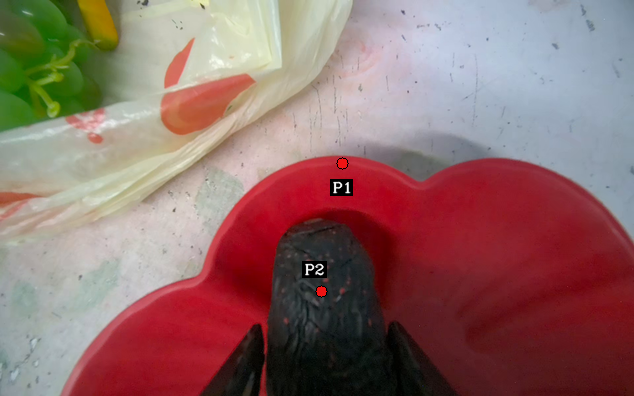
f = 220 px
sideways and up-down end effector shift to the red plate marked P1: 0.8 cm to the right, 6.3 cm up
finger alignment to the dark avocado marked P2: 0.0 cm to the right, 3.3 cm up
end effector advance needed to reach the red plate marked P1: 2.0 cm
